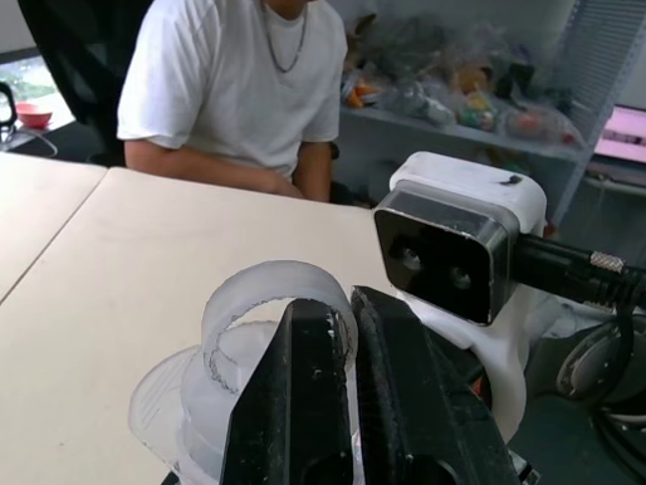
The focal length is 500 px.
How far do you reckon the point at [192, 50] is from the point at [156, 47]? (Unit: cm) -> around 5.8 cm
Which is closer to where the photo was taken from, the point at [416, 229] or the point at [192, 50]? -> the point at [416, 229]
From this vantage point, how far off is the point at [153, 168]? (Unit: cm) -> around 84.9 cm
For this photo, is the point at [69, 454] or the point at [156, 47] closer to the camera? -> the point at [69, 454]
